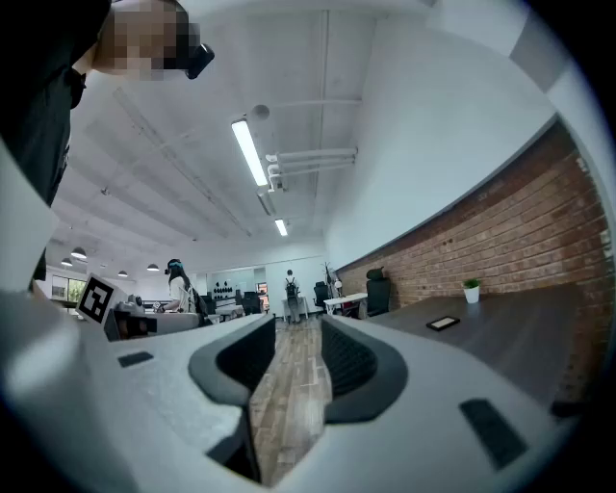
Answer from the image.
Q1. From where this photo was taken, how far away is point (350, 236) (feet)?
A1. 9

Q2. Has point (413, 283) got more than 9 feet of space between it and the camera? Return a boolean.
A2. false

Q3. Which one is more distant from the lens: point (259, 157) or point (214, 211)?
A3. point (214, 211)

Q4. Tell me the distance between the camera and point (228, 183). Give it in feet.
A4. 9

Q5. What's the depth of point (275, 287) in this frame (feet)?
A5. 15

Q6. Point (410, 279): less than 2.4 feet from camera? Return a boolean.
A6. false

Q7. What distance separates point (259, 157) from point (228, 183) (feet)?
A7. 4

